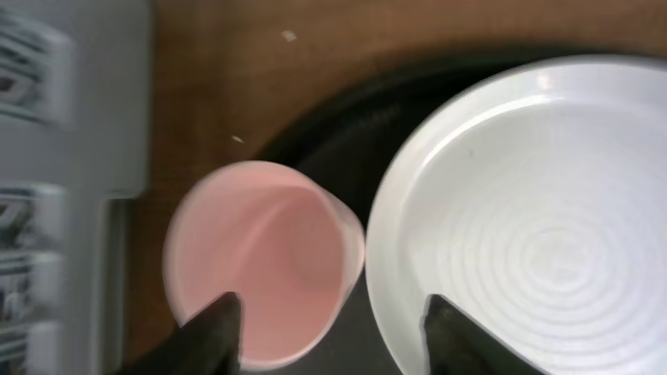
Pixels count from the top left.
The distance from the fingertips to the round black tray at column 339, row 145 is 13 centimetres.
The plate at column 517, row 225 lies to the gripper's right.
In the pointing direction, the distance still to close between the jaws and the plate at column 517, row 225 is 8 centimetres.
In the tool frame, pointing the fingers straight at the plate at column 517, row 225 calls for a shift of 10 centimetres right and 2 centimetres down.
